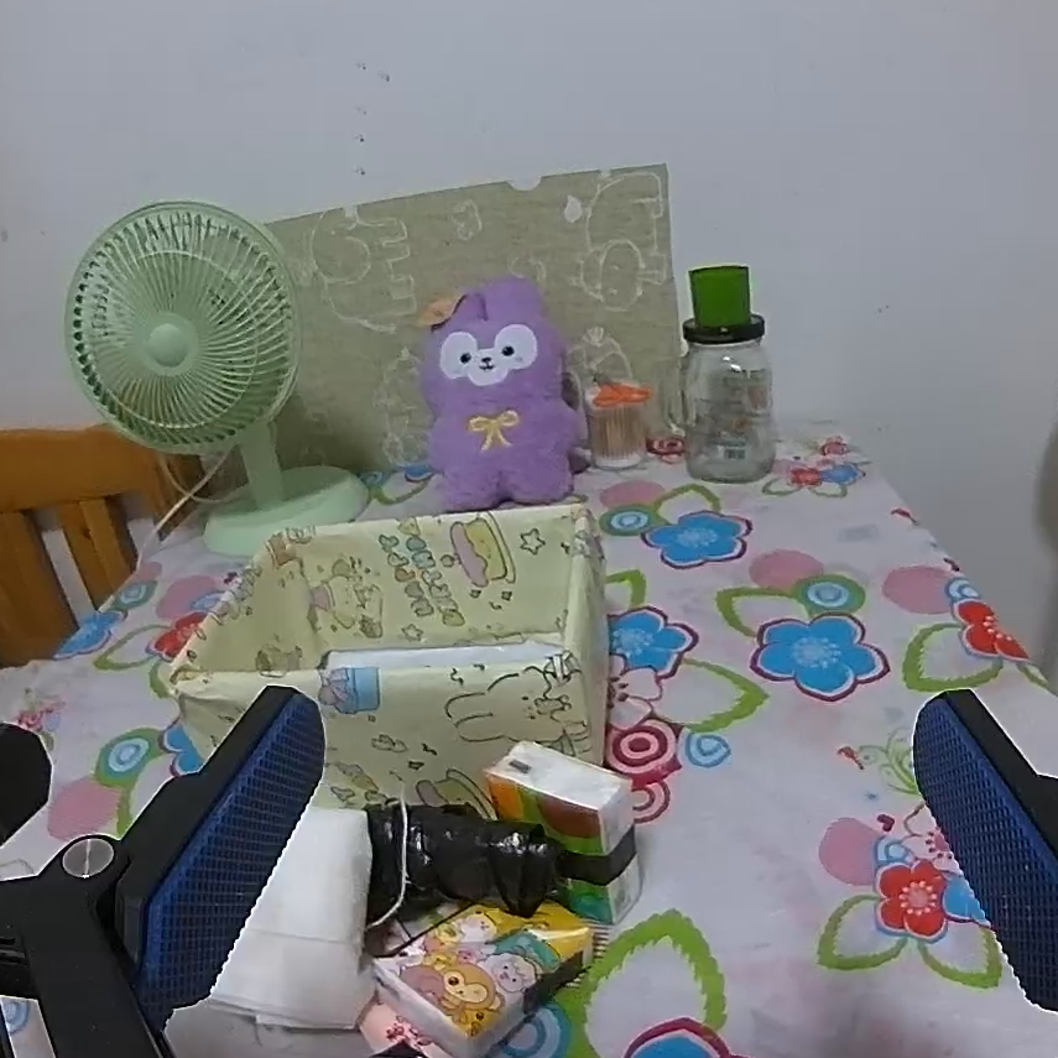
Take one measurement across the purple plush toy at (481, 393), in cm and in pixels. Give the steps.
Real size ≈ 12.8 cm
Endpoints: (426, 399), (562, 385)
Size in the image = √((562 - 426)² + (399 - 385)²) = 137 px
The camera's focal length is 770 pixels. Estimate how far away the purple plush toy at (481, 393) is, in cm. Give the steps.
Depth = focal length × real size / size in the image = 770 × 12.8 / 137 = 71.9 cm
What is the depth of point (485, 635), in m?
0.457
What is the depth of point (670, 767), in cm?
36.8
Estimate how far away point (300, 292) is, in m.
0.741
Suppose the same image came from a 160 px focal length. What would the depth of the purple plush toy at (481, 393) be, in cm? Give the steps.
Depth = focal length × real size / size in the image = 160 × 12.8 / 137 = 14.9 cm
